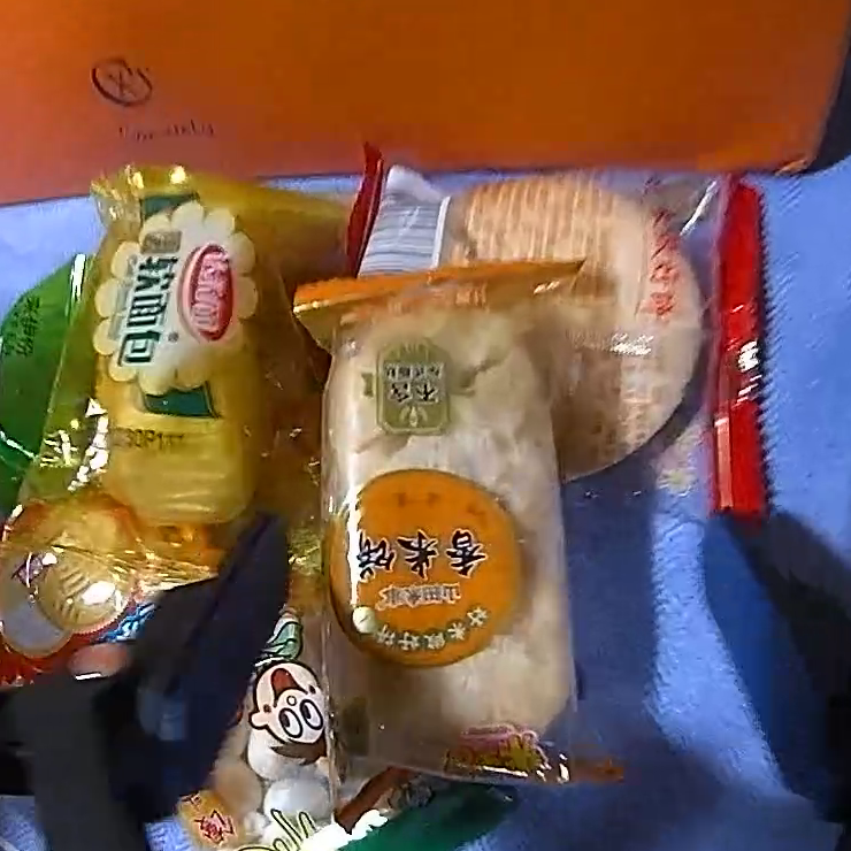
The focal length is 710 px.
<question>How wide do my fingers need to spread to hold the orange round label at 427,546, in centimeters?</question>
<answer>I'd say 3.2 cm.</answer>
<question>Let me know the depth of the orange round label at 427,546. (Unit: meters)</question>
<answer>Depth: 0.110 m.</answer>
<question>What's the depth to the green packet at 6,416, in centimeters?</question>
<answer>It's about 13.9 cm away.</answer>
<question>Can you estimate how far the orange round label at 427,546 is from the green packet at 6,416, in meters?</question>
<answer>That's roughly 0.111 m.</answer>
